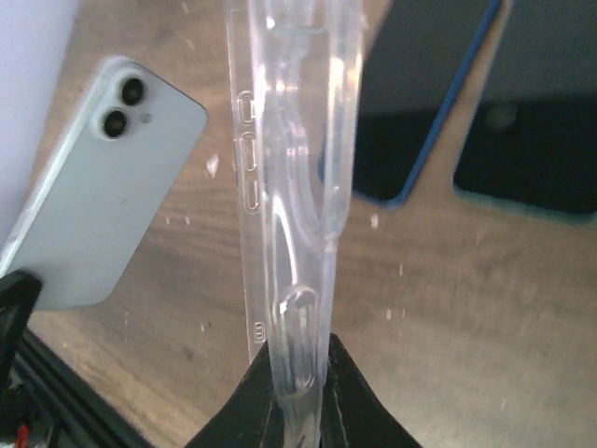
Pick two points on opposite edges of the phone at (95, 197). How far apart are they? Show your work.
Actual size: about 13.5 cm
Opposite edges: (39, 297), (162, 80)
Apparent size = sqrt((162 - 39)^2 + (297 - 80)^2) = 249 px
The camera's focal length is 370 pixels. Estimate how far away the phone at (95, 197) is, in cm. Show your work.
Distance = focal length * actual size / apparent size = 370 * 13.5 / 249 = 20.1 cm
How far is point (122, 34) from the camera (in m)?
0.526
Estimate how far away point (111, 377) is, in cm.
37.5
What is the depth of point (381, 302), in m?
0.222
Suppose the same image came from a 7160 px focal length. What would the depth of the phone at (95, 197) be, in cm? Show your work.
Distance = focal length * actual size / apparent size = 7160 * 13.5 / 249 = 388.2 cm
